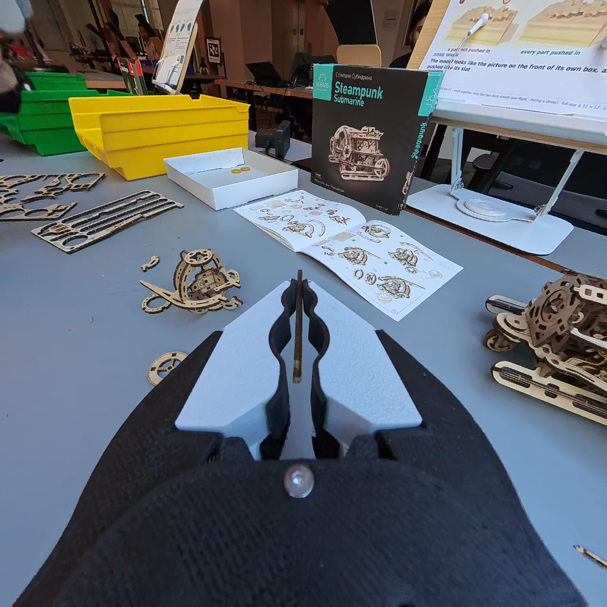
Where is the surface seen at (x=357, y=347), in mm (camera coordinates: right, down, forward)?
(19, 15, 88)

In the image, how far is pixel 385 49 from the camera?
13.095 ft

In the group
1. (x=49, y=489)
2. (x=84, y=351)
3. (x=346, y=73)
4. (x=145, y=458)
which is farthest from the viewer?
(x=346, y=73)

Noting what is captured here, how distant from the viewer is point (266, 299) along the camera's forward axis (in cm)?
11.4

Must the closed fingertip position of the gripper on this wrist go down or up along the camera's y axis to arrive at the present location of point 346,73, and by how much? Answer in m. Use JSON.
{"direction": "up", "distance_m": 0.307}

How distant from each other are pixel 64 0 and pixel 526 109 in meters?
7.924

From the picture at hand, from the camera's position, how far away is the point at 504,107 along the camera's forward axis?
29.6 cm

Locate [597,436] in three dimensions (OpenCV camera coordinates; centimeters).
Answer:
(19.7, 8.9, 17.0)

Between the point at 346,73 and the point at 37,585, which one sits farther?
the point at 346,73

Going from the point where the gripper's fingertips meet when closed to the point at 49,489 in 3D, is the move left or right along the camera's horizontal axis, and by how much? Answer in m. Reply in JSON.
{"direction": "left", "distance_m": 0.136}

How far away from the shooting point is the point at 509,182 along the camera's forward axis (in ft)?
3.308

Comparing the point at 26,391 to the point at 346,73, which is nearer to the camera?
the point at 26,391

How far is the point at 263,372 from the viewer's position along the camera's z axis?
0.258 ft

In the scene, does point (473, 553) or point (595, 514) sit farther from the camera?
point (595, 514)

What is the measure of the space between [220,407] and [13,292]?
0.315 metres

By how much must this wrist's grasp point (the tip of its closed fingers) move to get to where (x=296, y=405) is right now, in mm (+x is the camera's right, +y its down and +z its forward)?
(-4, 84, 24)

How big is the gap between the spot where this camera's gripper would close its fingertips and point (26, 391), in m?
0.205

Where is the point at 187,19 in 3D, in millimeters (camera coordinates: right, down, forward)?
(-402, -982, 881)

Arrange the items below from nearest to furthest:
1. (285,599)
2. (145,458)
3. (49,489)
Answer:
(285,599) < (145,458) < (49,489)

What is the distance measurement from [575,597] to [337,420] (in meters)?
0.047

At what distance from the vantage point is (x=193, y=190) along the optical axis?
0.423 metres

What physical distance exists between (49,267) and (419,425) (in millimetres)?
378

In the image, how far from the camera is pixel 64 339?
0.684ft

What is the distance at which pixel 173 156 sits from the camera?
1.616 feet

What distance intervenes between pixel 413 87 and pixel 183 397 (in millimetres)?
404

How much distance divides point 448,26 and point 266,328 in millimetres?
478

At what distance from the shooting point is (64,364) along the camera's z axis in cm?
19.3
